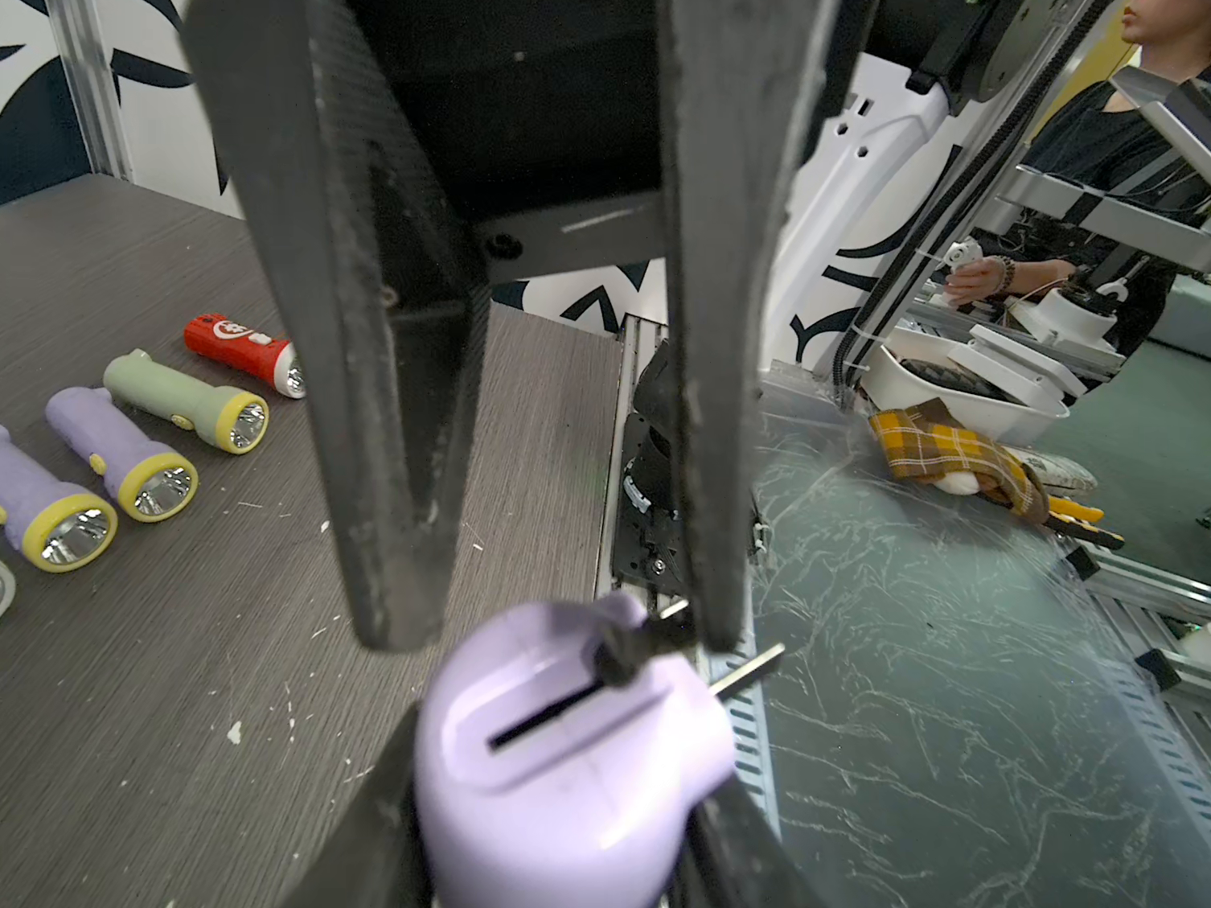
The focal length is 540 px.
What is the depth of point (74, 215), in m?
0.62
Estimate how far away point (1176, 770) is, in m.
0.43
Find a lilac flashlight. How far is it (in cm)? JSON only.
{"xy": [148, 474], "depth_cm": 35.2}
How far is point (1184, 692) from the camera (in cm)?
48.0
